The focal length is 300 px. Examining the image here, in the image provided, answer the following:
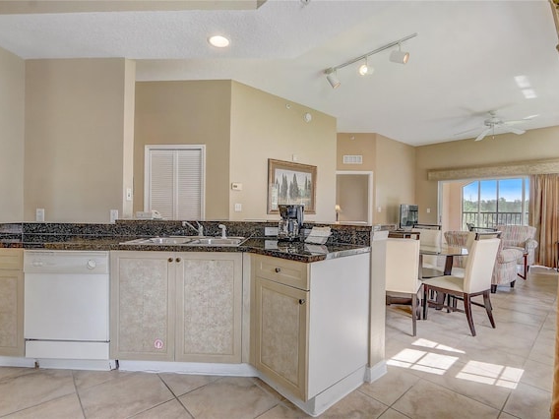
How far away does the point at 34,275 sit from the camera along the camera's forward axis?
6.62ft

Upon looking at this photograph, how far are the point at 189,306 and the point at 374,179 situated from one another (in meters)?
5.82

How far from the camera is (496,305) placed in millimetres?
3683

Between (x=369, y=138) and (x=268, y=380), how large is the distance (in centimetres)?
613

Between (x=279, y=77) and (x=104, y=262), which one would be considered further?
(x=279, y=77)

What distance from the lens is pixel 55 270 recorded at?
6.61ft

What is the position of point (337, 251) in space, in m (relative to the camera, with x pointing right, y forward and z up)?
(0.35, 1.81, -0.26)

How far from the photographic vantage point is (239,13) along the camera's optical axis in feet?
6.95

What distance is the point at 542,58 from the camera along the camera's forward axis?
350cm

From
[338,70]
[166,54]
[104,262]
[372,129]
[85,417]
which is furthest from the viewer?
[372,129]

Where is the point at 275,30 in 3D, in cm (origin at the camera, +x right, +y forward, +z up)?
(-3, 234, 141)

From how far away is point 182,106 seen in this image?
411 cm

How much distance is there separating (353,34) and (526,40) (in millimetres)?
1838

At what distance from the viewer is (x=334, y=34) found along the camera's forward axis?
238cm

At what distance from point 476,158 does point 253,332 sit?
292 inches

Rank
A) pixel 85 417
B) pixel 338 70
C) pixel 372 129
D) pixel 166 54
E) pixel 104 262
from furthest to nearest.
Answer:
pixel 372 129, pixel 338 70, pixel 166 54, pixel 104 262, pixel 85 417

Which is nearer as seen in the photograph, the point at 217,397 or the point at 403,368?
the point at 217,397

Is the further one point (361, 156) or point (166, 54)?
point (361, 156)

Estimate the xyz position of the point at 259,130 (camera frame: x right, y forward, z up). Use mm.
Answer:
(-309, 4541, 1217)

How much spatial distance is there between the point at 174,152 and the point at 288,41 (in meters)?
2.37

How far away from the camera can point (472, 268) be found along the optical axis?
2.78 metres

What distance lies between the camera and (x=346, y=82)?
4.19 m

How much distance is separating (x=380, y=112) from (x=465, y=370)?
4.48 metres
